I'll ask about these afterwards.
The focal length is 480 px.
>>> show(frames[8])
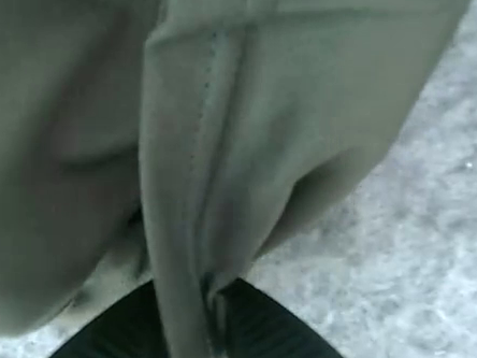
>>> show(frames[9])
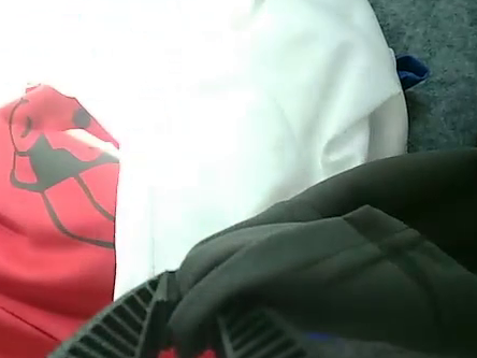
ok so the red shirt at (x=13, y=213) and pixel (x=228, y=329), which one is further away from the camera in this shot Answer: The red shirt at (x=13, y=213).
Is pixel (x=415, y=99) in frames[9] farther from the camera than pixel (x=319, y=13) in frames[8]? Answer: Yes.
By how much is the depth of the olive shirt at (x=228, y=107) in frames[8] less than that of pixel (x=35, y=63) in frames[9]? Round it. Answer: 8 in.
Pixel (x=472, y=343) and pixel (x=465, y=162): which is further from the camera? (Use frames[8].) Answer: Pixel (x=472, y=343).
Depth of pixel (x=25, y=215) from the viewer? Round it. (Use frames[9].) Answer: 9 in.
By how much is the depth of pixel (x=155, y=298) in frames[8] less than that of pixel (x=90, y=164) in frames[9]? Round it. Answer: 4 in.
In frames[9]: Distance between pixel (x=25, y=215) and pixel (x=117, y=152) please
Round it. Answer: 2 in.
